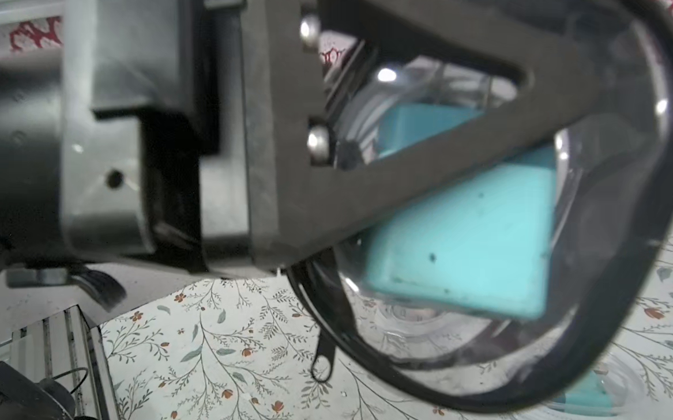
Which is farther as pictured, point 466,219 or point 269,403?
point 269,403

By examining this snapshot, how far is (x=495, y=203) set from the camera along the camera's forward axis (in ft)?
0.312

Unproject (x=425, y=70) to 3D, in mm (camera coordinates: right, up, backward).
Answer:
(19, 30, -98)

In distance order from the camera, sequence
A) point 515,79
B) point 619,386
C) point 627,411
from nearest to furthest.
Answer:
1. point 515,79
2. point 627,411
3. point 619,386

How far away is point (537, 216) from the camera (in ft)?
0.312

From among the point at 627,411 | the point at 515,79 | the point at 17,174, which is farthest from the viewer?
the point at 627,411

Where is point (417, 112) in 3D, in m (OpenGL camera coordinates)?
(0.018, 0.021, -0.098)

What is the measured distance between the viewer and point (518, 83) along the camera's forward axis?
0.097 metres

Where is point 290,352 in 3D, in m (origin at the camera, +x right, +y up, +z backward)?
(-0.054, -0.154, -0.431)

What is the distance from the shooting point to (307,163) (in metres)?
0.073

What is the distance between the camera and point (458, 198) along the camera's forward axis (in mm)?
95

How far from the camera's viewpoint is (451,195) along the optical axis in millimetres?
95

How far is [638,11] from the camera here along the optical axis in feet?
0.343

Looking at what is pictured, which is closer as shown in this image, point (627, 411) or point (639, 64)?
point (639, 64)

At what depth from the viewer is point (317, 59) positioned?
7.6cm

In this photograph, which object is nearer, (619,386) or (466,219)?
(466,219)

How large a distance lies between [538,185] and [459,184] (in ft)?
0.055

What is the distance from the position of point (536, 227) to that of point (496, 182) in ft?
0.040

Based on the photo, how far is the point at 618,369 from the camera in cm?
41.4

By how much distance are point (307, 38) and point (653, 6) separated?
7.8 centimetres

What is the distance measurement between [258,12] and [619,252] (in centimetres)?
8.9
